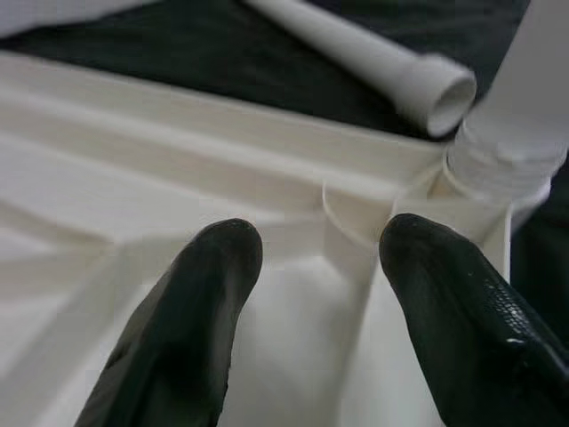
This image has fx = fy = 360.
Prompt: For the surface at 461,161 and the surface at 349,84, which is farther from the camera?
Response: surface at 349,84

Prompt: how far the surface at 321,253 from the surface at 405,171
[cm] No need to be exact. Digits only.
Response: 7

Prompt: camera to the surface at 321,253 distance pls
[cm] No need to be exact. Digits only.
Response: 18

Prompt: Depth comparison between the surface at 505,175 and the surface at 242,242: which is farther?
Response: surface at 505,175

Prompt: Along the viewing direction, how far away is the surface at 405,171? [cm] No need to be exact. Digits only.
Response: 21

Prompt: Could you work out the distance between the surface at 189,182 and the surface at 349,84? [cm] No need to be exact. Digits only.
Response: 16

